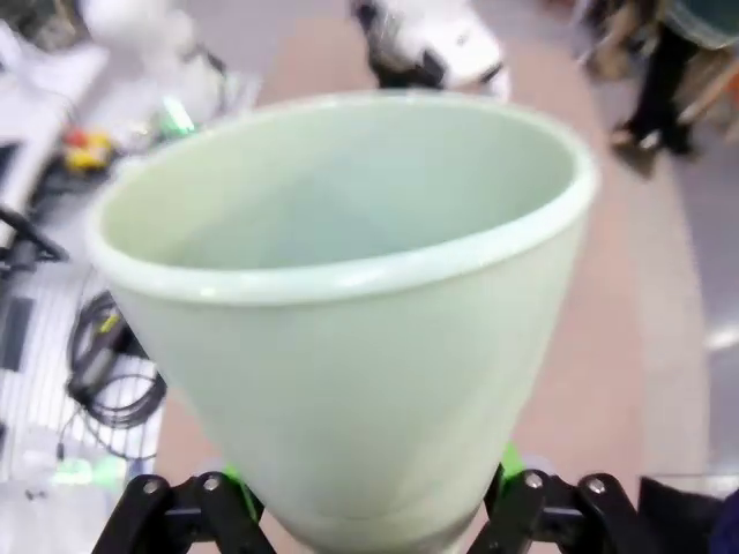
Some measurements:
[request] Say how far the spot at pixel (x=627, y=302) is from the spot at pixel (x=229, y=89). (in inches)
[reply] 32.9 inches
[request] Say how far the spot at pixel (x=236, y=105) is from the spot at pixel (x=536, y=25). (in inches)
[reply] 84.3 inches
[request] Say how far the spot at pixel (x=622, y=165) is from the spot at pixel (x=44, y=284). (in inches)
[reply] 83.5 inches
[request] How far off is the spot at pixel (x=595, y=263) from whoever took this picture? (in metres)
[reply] 0.516 metres
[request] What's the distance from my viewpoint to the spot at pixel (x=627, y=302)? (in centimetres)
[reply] 49.7 centimetres
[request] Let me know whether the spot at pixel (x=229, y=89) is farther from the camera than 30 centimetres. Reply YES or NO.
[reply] YES
